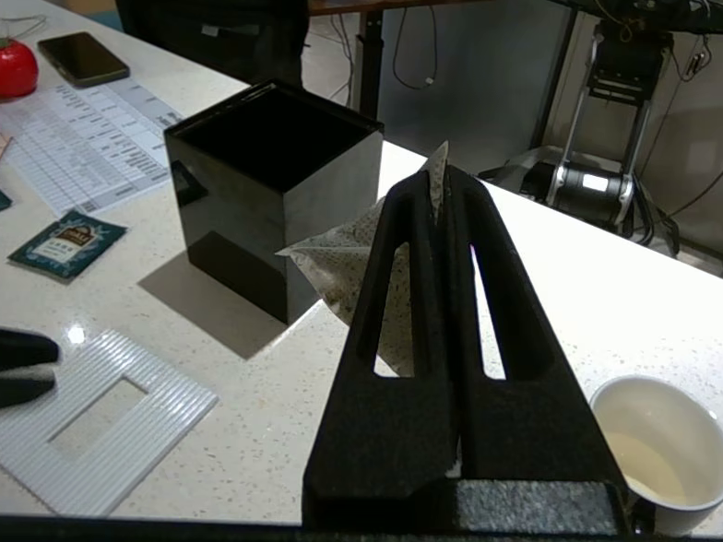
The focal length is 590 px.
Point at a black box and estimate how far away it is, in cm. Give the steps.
Position in the image: (277, 153)
Edge pixels: (206, 272), (312, 95)
Span in pixels = √((312 − 206)² + (272 − 95)²) = 206 px
True span ≈ 19.7 cm
Depth = focal length × true span ÷ span in pixels = 590 × 19.7 ÷ 206 = 56.4 cm
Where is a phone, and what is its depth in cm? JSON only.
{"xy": [88, 65], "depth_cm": 86.0}
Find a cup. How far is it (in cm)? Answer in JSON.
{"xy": [662, 430], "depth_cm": 39.6}
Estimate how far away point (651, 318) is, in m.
0.567
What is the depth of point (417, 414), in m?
0.075
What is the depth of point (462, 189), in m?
0.116
